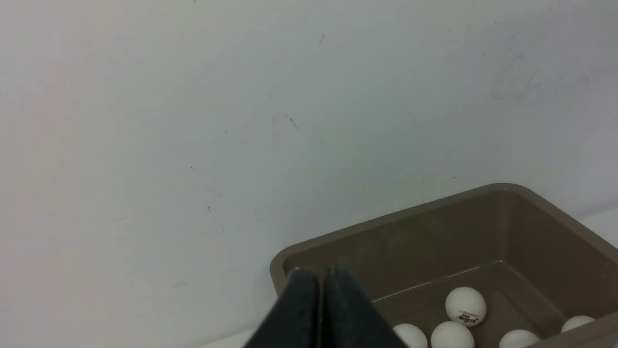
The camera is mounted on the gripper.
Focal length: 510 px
How far is the point at <100, 28> from me, looking through this camera?
Answer: ~415mm
How far is the point at <197, 134> from me, looking through this camera?
Answer: ~476mm
How far is the point at <89, 214> from me, looking through this camera?
Answer: ~477mm
